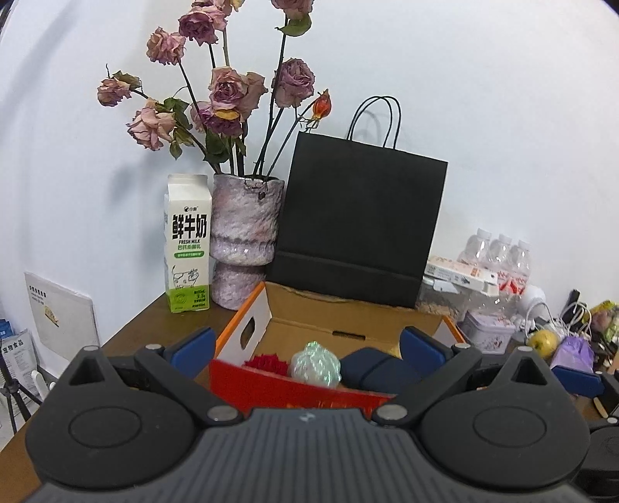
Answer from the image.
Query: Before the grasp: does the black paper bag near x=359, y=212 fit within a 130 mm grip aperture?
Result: No
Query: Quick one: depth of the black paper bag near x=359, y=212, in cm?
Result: 45.0 cm
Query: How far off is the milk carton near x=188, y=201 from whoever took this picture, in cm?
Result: 41.6 cm
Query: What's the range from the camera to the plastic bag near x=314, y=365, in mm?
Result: 319 mm
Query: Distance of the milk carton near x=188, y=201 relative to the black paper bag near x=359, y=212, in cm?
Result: 27.1 cm
